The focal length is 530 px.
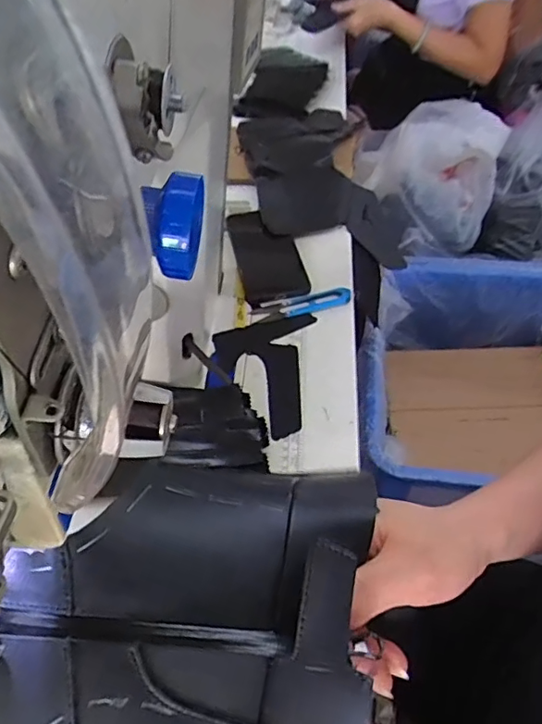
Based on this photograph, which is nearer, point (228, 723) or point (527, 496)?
point (228, 723)

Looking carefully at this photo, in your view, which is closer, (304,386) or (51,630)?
(51,630)

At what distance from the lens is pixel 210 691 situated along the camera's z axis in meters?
0.214

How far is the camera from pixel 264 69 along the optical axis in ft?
3.195

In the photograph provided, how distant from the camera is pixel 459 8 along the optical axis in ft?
3.639

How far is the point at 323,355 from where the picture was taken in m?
0.573

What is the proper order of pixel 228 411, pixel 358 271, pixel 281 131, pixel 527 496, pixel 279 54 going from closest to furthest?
1. pixel 527 496
2. pixel 228 411
3. pixel 358 271
4. pixel 281 131
5. pixel 279 54

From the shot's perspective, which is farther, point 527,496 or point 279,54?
point 279,54

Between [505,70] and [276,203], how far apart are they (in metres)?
0.709

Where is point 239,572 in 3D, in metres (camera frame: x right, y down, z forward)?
(-0.016, 0.106, 0.268)

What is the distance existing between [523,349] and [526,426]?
146 mm

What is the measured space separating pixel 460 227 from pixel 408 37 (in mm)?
415

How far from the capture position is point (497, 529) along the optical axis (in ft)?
0.952

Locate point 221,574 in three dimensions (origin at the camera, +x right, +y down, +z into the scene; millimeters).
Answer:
(-25, 107, 267)

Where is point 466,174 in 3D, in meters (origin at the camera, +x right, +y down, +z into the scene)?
(0.366, -0.350, 0.995)

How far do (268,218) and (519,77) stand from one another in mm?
740

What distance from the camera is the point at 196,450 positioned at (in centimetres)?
46.4

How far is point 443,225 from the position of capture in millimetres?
942

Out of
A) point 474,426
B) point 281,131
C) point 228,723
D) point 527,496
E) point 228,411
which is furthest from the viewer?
point 474,426

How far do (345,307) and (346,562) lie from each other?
404 millimetres

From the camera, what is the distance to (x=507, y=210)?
40.44 inches

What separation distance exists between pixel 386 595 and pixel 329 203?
22.94 inches

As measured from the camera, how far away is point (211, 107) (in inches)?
17.67
